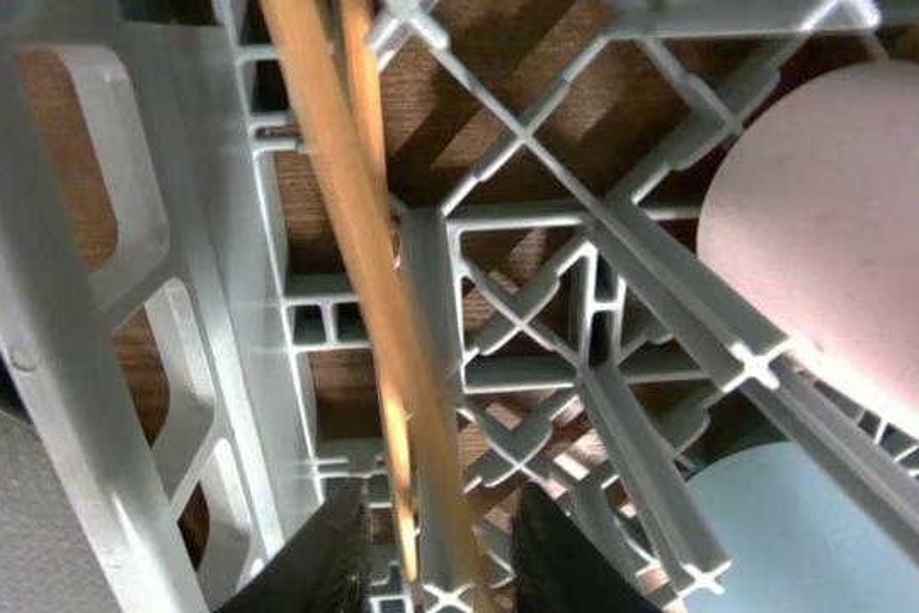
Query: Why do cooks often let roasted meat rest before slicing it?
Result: Resting helps the meat hold on to more of its juices when it is cut.
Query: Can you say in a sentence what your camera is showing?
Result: It shows a close view into a grey plastic rack with wooden sticks standing in one section and smooth pink and pale blue items in another.
Query: By how much, and which way, is the point @ (868, 222) off to the side of the gripper, in m?
Result: 0.080 m right
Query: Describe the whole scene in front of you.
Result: I'm looking down into a grey plastic rack with a lattice base and slotted sides, with a brown wood-grain surface visible through the gaps. Long, light-brown wooden sticks, possibly utensil handles or chopsticks, lean in a narrow section on the left. On the right are a smooth pale pink item and a pale blue one, and dark gripper tips show at the bottom edge.
Query: How far is the point @ (868, 222) beyond where the jaws currently end, along the gripper axis, in m?
Result: around 0.028 m
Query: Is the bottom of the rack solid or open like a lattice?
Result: Open like a lattice
